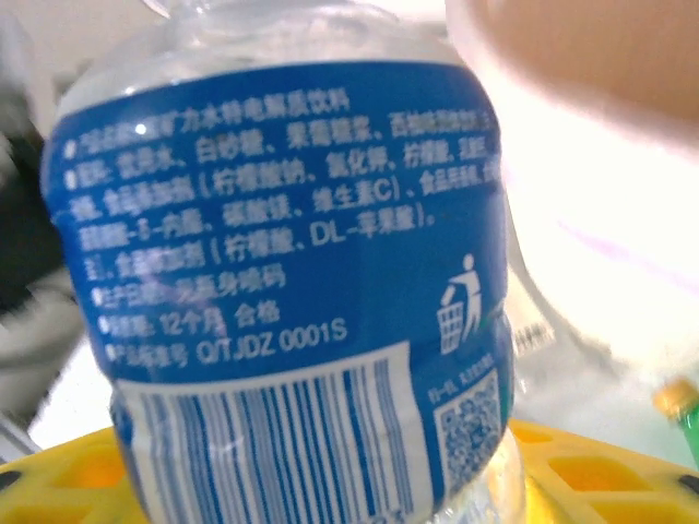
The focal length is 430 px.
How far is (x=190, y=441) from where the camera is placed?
0.061m

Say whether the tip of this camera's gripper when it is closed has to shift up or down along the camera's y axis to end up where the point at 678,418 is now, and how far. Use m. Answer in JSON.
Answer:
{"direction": "down", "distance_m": 0.077}

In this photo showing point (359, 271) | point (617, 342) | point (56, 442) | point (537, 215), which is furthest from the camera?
point (56, 442)

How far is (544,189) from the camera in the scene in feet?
0.629

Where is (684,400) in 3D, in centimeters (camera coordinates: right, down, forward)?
(23.8, 9.6, 30.3)

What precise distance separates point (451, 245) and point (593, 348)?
1.223 ft

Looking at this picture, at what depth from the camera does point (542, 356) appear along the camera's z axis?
15.21 inches

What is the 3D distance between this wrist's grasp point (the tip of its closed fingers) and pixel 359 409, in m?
0.036

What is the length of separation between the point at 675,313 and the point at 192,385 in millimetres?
270

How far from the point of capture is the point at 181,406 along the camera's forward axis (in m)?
0.062

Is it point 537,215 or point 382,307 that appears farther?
point 537,215

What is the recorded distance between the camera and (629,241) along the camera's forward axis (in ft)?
0.580

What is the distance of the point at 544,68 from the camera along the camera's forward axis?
30.0 centimetres

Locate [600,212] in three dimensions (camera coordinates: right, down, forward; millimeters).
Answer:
(101, -22, 172)

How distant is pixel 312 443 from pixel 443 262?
0.108 ft

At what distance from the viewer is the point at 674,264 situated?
0.571 feet

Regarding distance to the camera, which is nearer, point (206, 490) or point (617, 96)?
point (206, 490)

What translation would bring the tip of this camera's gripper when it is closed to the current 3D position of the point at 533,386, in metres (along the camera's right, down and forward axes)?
(0.163, 0.072, 0.286)

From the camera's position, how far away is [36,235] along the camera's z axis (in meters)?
0.195

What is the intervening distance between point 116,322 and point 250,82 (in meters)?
0.041

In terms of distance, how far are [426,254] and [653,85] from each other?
16.15 inches

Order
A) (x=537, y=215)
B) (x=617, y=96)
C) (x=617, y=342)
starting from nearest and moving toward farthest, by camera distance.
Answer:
(x=537, y=215)
(x=617, y=342)
(x=617, y=96)

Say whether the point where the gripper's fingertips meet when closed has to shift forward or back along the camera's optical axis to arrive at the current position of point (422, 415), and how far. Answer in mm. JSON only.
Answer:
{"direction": "back", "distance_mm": 29}

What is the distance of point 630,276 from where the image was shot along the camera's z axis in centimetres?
21.7

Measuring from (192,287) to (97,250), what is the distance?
17 millimetres

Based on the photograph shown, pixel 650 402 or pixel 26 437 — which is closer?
pixel 650 402

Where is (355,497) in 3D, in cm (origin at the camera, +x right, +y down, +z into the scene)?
(0.1, 3.4, 6.2)
